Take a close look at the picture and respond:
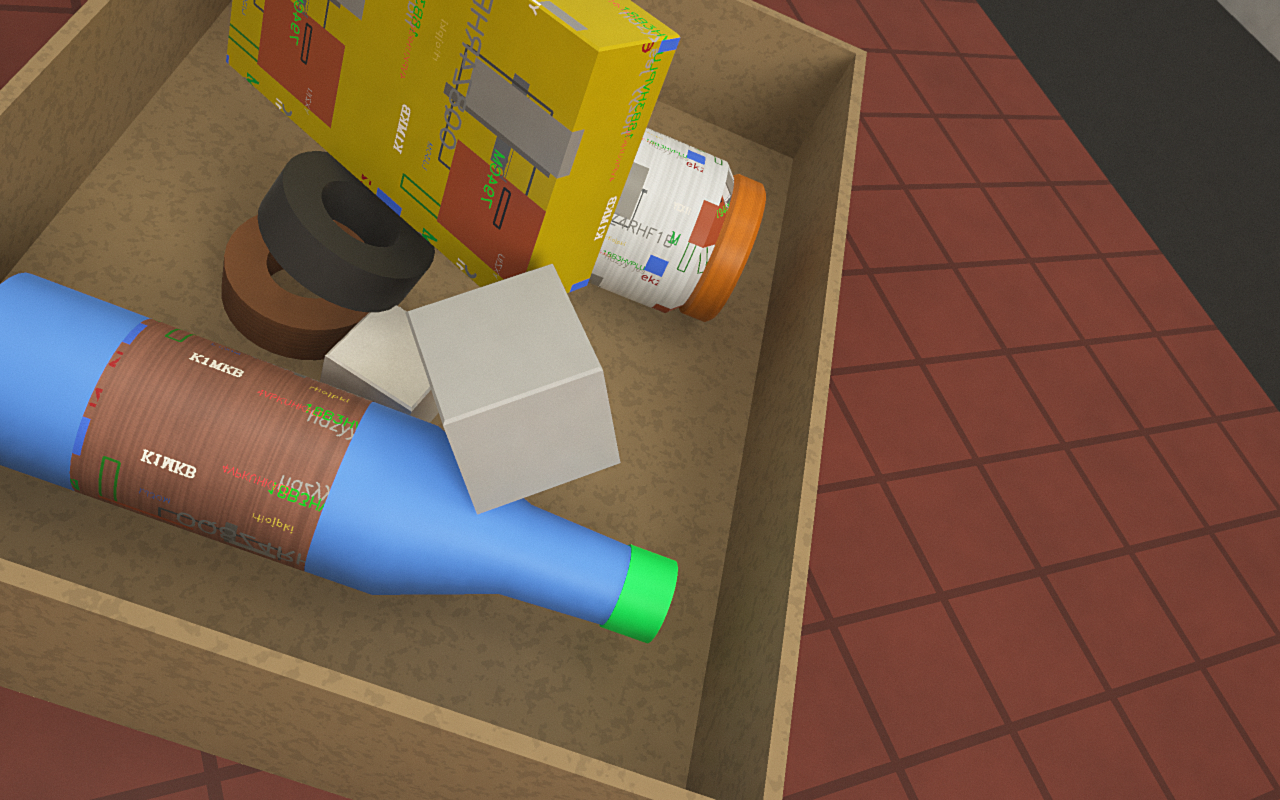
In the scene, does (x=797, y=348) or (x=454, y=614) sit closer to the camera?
(x=454, y=614)

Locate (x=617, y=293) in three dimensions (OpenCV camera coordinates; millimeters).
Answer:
(-10, -47, 497)

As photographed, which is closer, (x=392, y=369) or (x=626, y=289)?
(x=392, y=369)

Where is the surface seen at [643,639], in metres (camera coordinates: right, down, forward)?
(0.001, 0.081, 0.387)

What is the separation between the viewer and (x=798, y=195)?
1.878ft

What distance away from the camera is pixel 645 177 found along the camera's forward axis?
0.463 metres

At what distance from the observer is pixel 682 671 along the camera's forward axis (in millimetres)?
416

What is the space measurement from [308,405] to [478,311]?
0.202ft

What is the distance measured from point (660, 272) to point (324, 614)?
0.631ft

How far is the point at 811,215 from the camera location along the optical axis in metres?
0.529

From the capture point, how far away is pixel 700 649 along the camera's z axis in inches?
16.70

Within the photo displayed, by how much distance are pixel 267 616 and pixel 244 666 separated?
8.4 cm

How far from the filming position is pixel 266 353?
0.435 m

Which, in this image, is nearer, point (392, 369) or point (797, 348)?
point (392, 369)

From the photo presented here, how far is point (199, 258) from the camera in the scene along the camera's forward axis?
17.69 inches

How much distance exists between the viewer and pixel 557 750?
307 millimetres

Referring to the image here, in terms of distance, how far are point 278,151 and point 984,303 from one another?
36.5 cm

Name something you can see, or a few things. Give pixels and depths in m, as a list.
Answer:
- bottle [285, 466]: 0.347 m
- cube [516, 387]: 0.333 m
